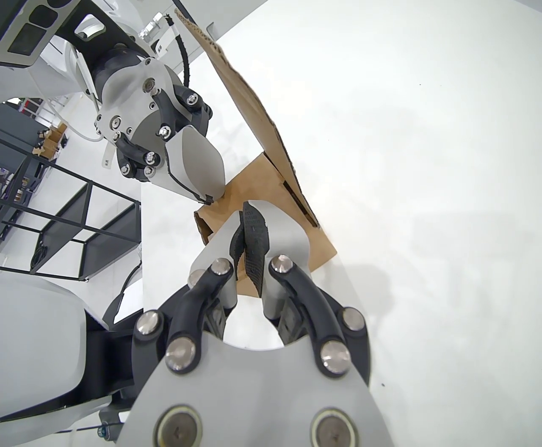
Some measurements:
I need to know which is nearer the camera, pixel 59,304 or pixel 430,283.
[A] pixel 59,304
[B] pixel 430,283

[B] pixel 430,283

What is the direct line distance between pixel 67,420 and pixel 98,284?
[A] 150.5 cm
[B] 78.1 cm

[A] 150.5 cm

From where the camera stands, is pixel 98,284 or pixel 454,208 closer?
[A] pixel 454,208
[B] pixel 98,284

[A] pixel 454,208

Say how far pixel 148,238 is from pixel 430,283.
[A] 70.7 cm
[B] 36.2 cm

[B] 36.2 cm

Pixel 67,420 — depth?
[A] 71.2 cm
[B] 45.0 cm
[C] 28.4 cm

[C] 28.4 cm

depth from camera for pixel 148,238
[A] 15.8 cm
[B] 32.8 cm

[B] 32.8 cm

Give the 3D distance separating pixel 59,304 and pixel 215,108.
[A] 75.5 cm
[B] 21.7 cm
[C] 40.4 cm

[C] 40.4 cm

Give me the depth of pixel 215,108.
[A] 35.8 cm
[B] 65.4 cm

[A] 35.8 cm

